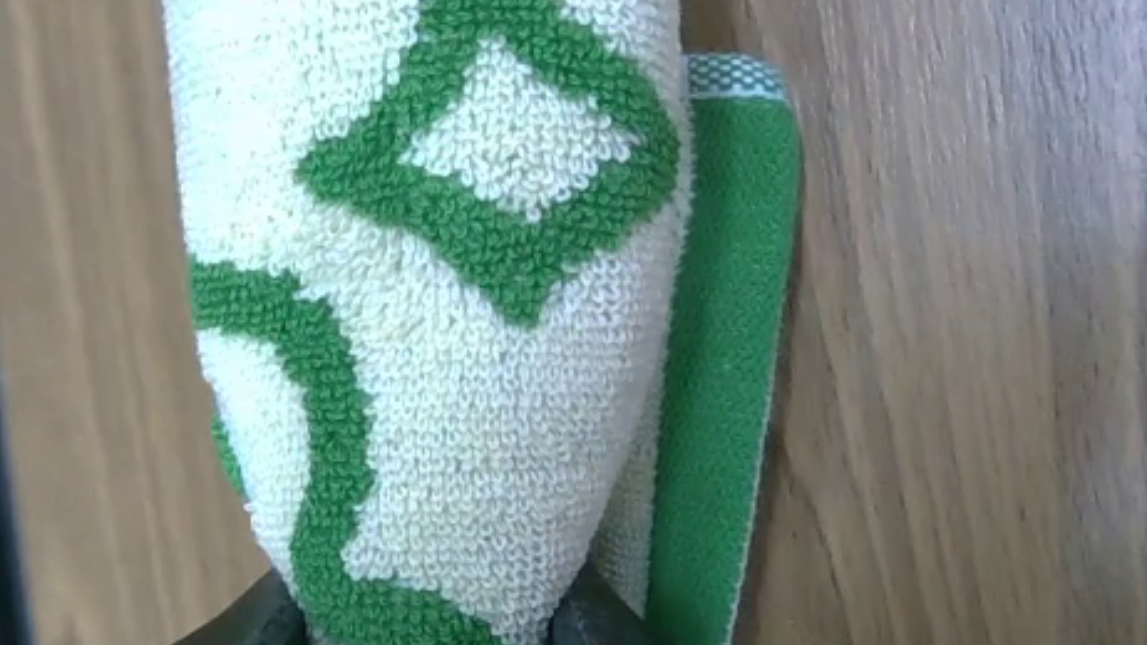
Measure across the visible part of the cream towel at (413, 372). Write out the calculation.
Actual span ≈ 5.1 cm
Edge pixels: (212, 388), (663, 354)
Span in the image = √((663 - 212)² + (388 - 354)²) = 452 px
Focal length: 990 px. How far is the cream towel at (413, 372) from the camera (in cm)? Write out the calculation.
Depth = focal length · actual span / span in the image = 990 · 5.1 / 452 = 11.2 cm
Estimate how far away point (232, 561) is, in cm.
19.0
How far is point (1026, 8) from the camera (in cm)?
11.3
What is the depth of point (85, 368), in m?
0.204
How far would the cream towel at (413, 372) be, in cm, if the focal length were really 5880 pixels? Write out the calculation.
Depth = focal length · actual span / span in the image = 5880 · 5.1 / 452 = 66.3 cm
